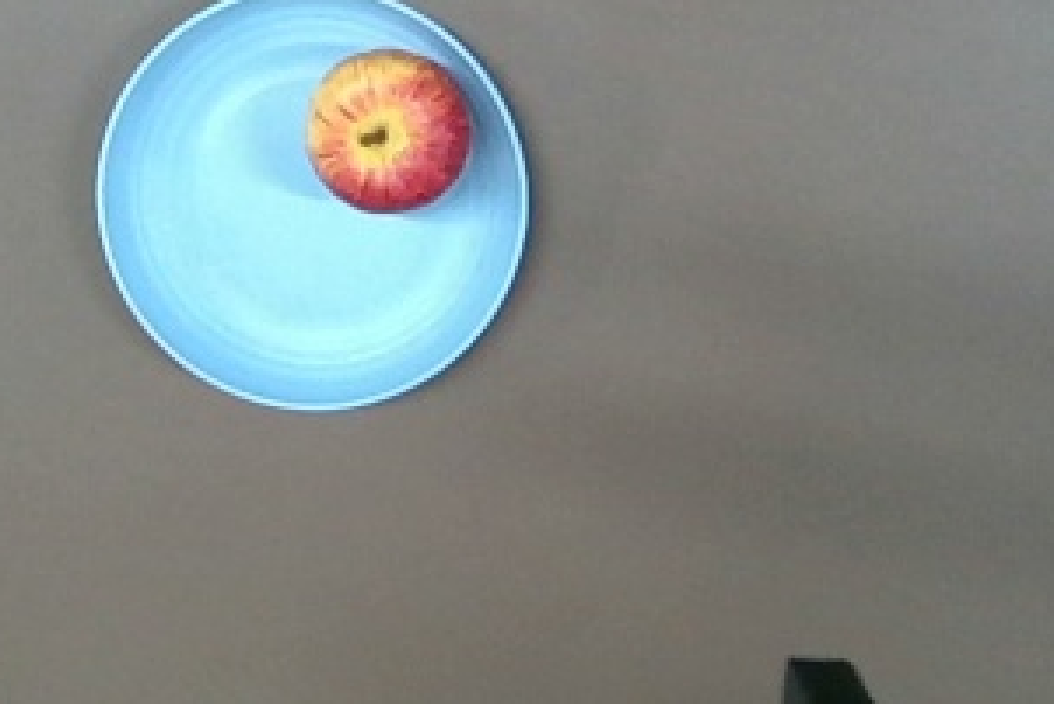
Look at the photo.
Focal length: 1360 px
Estimate, in the real 3D scene, the distance from the light blue plate near column 285, row 295 to the apple near column 393, row 131. (in mm) No need to be exact. 116 mm.
Can the hand, opened 100 mm, get around the apple? Yes.
I'd like the distance from the camera to the apple. (in mm) No need to be exact. 587 mm.
